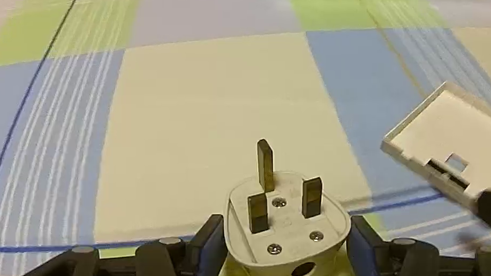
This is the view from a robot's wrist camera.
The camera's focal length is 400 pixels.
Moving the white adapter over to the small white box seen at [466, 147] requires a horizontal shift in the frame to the right.
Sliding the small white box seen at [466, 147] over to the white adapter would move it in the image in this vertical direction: down.
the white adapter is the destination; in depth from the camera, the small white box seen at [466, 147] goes closer
